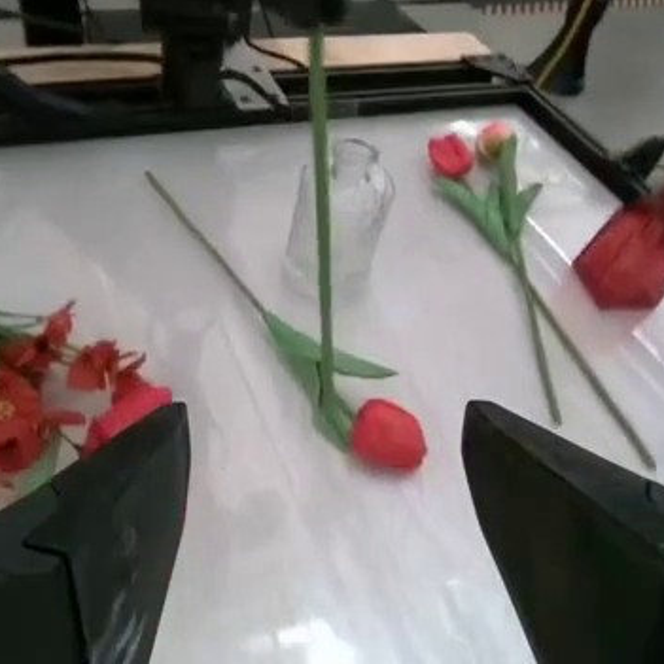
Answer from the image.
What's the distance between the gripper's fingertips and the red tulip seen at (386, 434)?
24.3 centimetres
